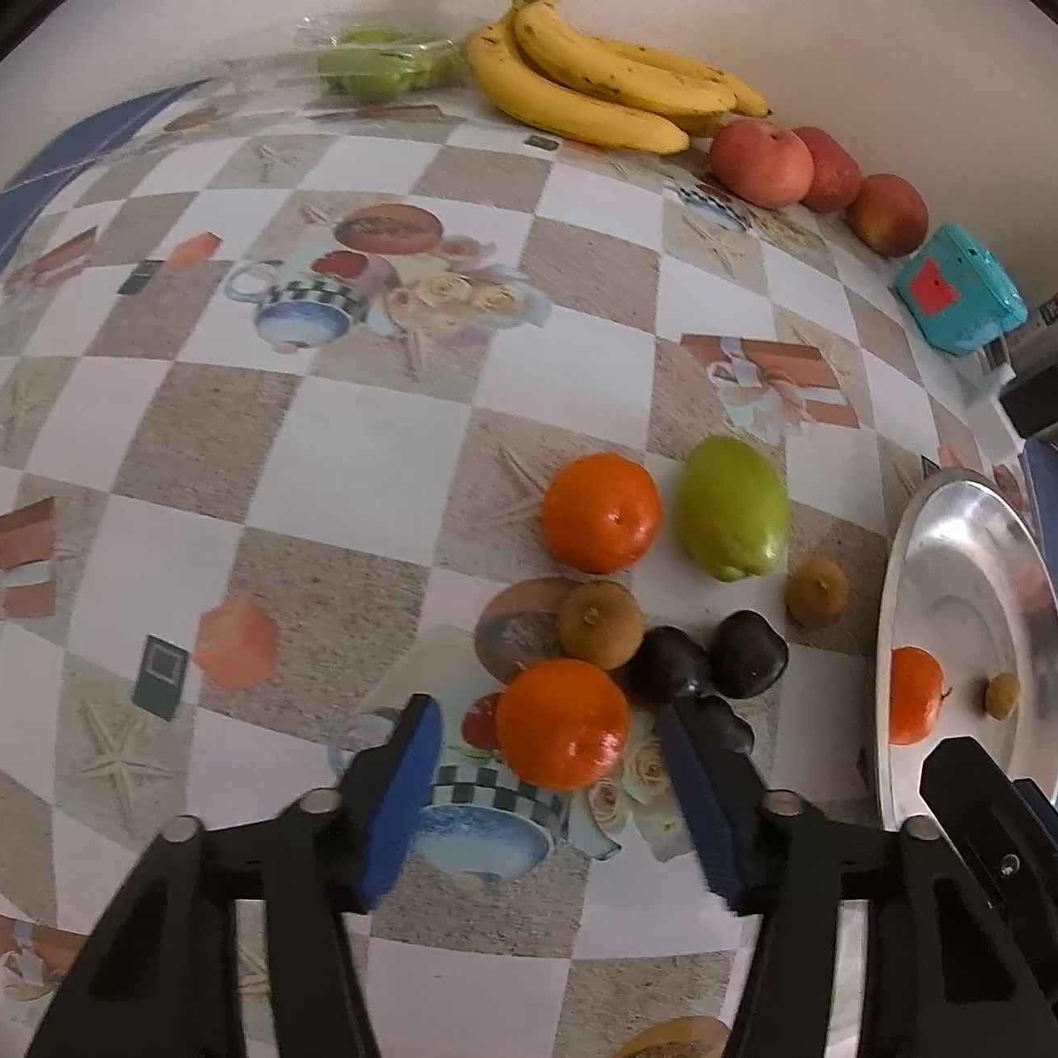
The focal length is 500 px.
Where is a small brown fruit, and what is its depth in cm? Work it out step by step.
Position in the image: (599, 618)
Endpoints: (560, 606), (642, 638)
Size in pixels = sqrt((642 - 560)^2 + (638 - 606)^2) = 88 px
Real size ≈ 2.6 cm
Distance = focal length * real size / size in pixels = 500 * 2.6 / 88 = 14.8 cm
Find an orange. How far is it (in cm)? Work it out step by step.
Position in the image: (562, 714)
Endpoints: (496, 724), (628, 724)
Size in pixels = 628 - 496 = 132 px
Real size ≈ 3.5 cm
Distance = focal length * real size / size in pixels = 500 * 3.5 / 132 = 13.3 cm
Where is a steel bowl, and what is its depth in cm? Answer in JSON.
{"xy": [969, 589], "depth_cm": 21.3}
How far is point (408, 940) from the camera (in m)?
0.124
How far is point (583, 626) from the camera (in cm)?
14.1
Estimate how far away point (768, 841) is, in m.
0.069
